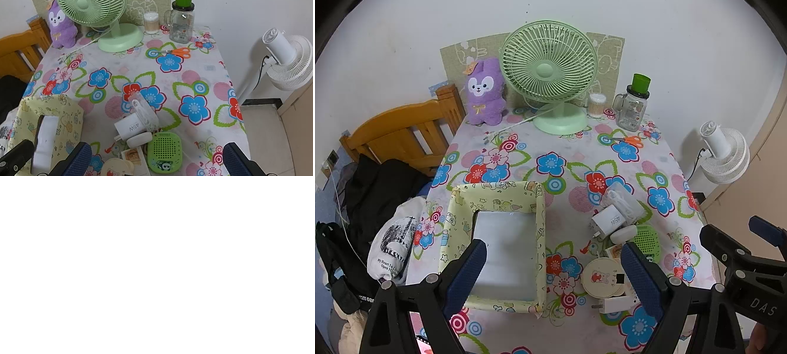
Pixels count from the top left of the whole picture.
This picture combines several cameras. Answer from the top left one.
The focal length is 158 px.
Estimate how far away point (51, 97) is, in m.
0.301
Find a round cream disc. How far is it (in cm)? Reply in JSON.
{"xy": [117, 175], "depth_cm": 28.0}
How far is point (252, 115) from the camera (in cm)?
117.3
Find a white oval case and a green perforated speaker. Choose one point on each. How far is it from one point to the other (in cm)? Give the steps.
White oval case: at (139, 139), depth ≈ 30.6 cm
Green perforated speaker: at (164, 152), depth ≈ 32.0 cm
Difference across the image ≈ 6.0 cm
Depth difference = 32.0 - 30.6 = 1.4 cm
Total distance = sqrt(difference across the image^2 + depth difference^2) = sqrt(6.0^2 + 1.4^2) = 6.2 cm
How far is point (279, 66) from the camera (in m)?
0.539
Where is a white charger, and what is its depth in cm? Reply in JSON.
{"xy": [130, 126], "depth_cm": 33.7}
